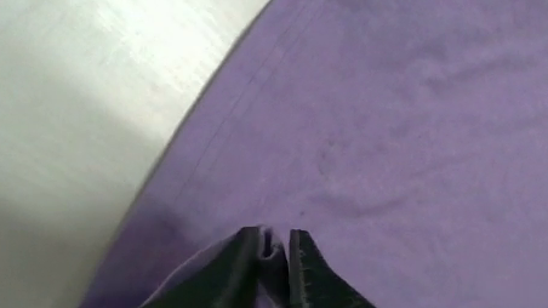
In the direction the fingers point, how far is the lavender cloth @ (433,106) ahead of the jaws? (Unit: mm) 119 millimetres.
In which lateral direction, left or right, does the lavender cloth @ (433,106) sit relative to the gripper? Right.
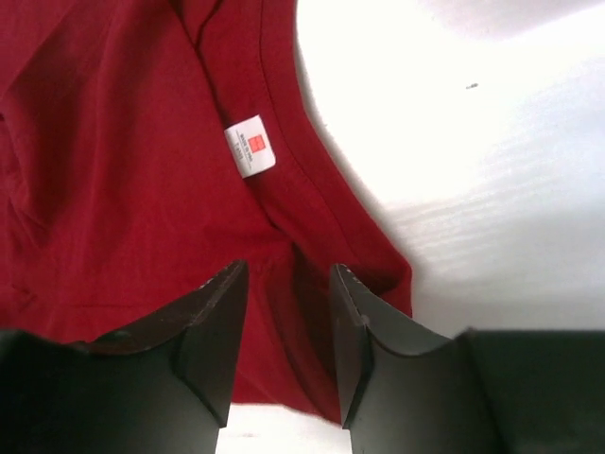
In the direction the fingers point, how far is the red cloth @ (127,200) ahead of the jaws? (Unit: mm) 69 millimetres.
In which lateral direction, left or right, does the red cloth @ (127,200) sit relative to the gripper? Left.
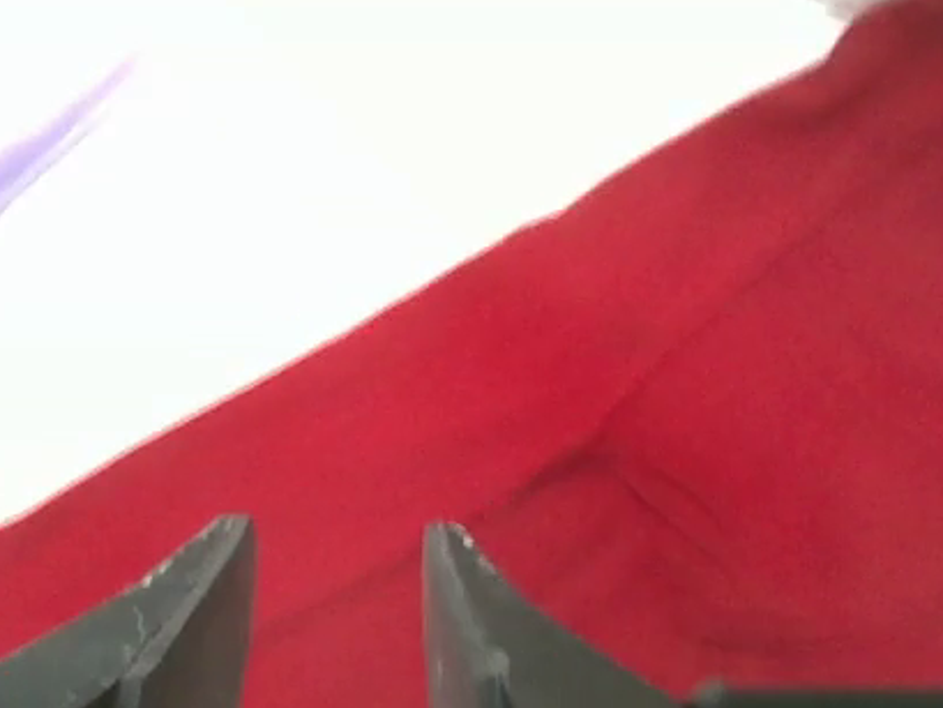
In the direction the fingers point, how far is the red cloth @ (766,409) ahead of the jaws? (Unit: mm) 162 millimetres.
In which lateral direction, left or right, does the red cloth @ (766,409) sit relative to the gripper? Right.
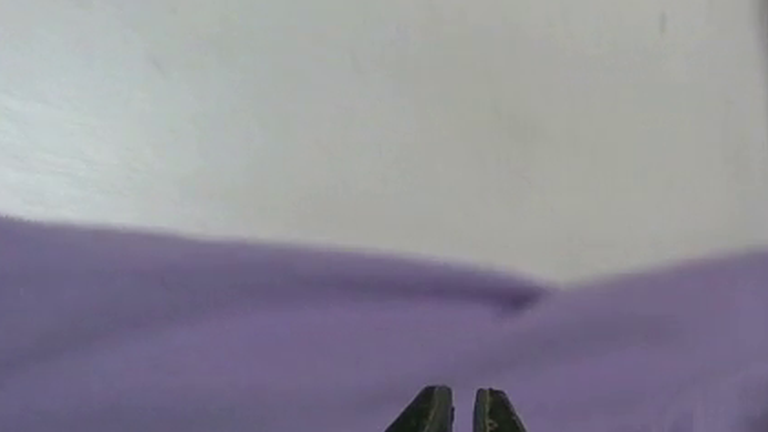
In the direction the fingers point, how far is the lavender cloth @ (110,372) ahead of the jaws? (Unit: mm) 42 millimetres.
In which lateral direction, left or right, does the lavender cloth @ (110,372) sit relative to the gripper? Left.
